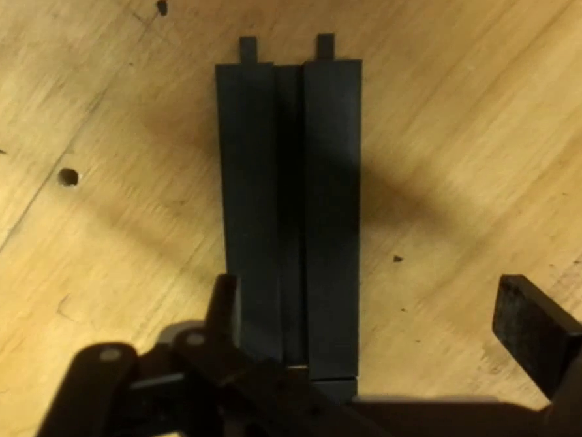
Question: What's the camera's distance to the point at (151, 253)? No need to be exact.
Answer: ~239 millimetres

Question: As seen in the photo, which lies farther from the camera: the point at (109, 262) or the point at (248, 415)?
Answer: the point at (109, 262)

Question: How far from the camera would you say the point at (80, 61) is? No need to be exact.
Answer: ~218 millimetres

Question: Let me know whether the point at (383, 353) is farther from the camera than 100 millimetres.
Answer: yep

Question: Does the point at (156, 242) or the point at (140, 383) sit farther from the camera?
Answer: the point at (156, 242)

